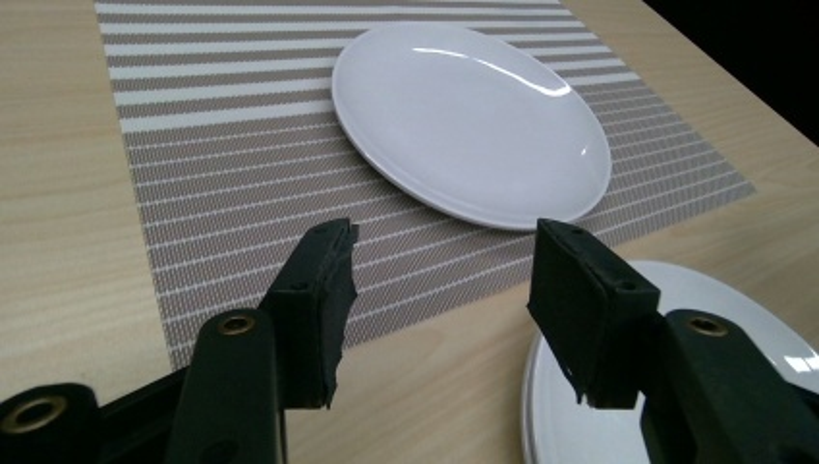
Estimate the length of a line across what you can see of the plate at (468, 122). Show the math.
Physical size: about 19.7 cm
Opposite edges: (339, 60), (603, 192)
Size in pixels = sqrt((603 - 339)^2 + (192 - 60)^2) = 295 px
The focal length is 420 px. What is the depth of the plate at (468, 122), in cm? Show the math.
Distance from the camera = focal length * physical size / size in pixels = 420 * 19.7 / 295 = 28.0 cm
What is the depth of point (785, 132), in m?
0.45
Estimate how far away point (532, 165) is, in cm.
29.6
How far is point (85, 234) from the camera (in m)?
0.19
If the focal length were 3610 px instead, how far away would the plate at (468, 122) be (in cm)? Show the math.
Distance from the camera = focal length * physical size / size in pixels = 3610 * 19.7 / 295 = 241.1 cm
